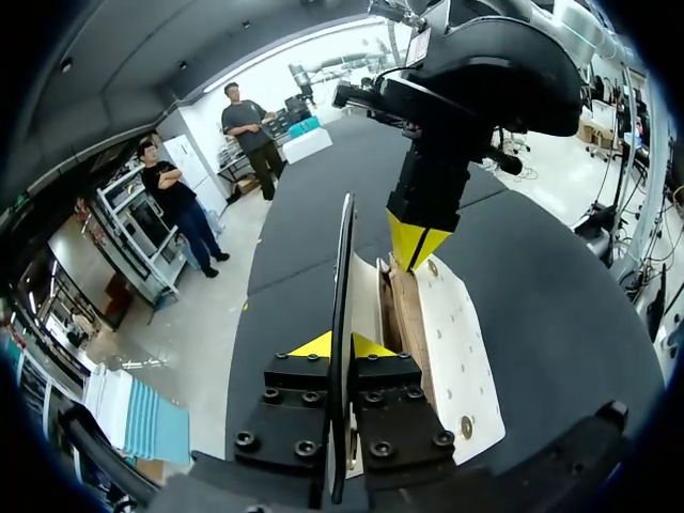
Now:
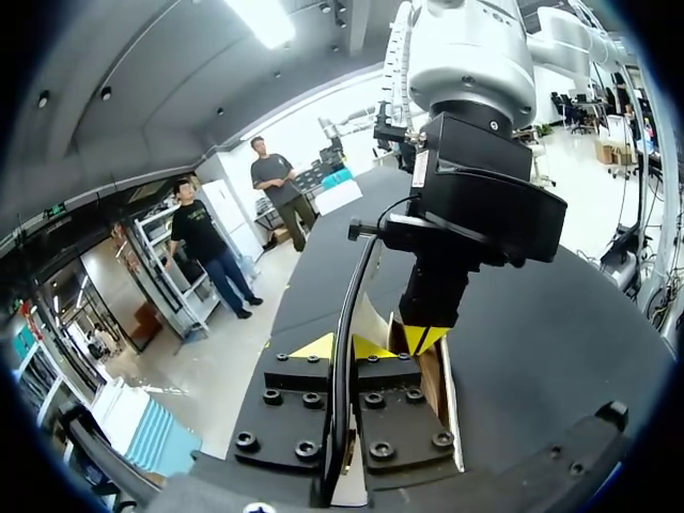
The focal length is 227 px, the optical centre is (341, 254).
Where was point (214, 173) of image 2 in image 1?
[175, 129]
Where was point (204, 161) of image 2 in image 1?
[166, 118]
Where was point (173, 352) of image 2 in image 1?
[147, 321]
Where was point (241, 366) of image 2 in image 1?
[214, 326]
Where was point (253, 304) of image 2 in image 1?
[220, 259]
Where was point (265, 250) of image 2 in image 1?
[229, 203]
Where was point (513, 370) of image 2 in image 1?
[510, 330]
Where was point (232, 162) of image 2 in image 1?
[194, 116]
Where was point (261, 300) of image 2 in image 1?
[227, 255]
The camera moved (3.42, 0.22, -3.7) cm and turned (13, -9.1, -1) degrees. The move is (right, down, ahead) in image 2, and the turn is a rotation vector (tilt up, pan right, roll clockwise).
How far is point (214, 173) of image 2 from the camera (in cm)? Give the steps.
In image 1: (175, 129)
Lens distortion: too large to triangulate
Depth by eye ~ 481.5 cm
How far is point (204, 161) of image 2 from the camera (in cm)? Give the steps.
In image 1: (166, 118)
Lens distortion: too large to triangulate
Depth by eye ~ 470.7 cm
